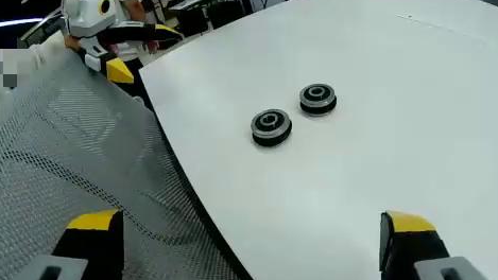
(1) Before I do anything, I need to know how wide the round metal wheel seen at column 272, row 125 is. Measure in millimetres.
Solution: Around 43 mm across.
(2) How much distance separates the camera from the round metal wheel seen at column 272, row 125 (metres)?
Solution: Close to 0.23 m.
